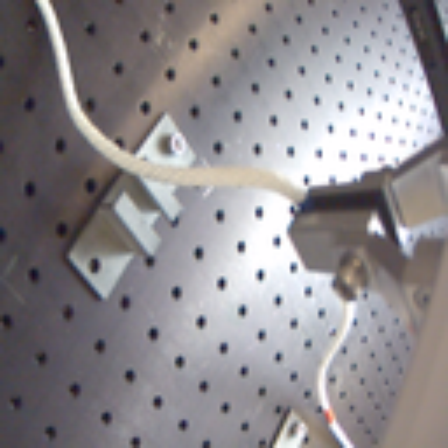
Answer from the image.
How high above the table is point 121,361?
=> Its height is 0.0 centimetres.
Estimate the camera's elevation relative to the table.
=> The camera is at 20.5 centimetres.
